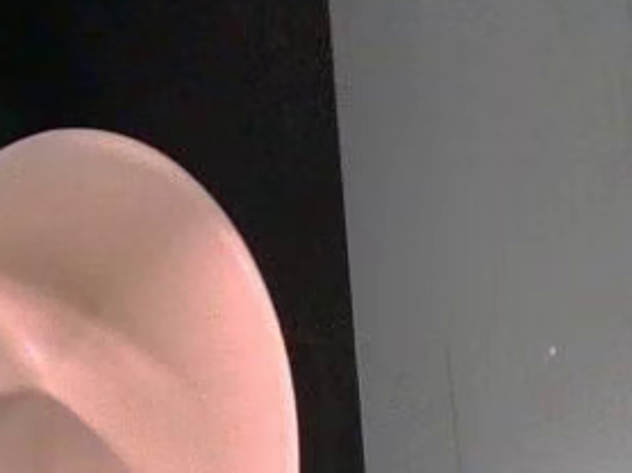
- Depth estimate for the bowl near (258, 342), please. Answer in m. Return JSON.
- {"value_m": 0.246}
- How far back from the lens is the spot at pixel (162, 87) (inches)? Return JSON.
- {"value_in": 14.1}
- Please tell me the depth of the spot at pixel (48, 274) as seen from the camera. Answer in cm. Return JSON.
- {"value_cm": 23.5}
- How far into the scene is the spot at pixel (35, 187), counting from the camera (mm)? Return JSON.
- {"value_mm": 195}
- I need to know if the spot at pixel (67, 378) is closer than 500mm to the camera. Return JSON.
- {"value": true}
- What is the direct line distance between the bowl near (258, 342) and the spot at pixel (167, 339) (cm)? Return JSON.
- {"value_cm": 2.5}
